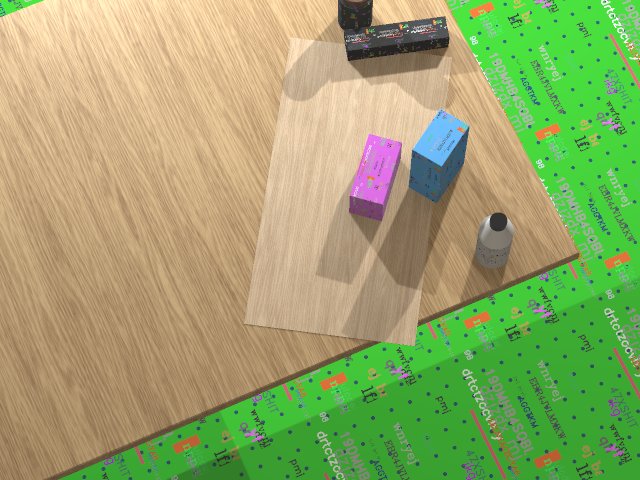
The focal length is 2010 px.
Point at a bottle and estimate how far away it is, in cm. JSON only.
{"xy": [494, 240], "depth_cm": 343.6}
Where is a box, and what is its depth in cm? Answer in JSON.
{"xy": [396, 38], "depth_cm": 366.4}
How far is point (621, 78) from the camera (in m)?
4.569
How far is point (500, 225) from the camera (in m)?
3.409
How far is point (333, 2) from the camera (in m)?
3.739
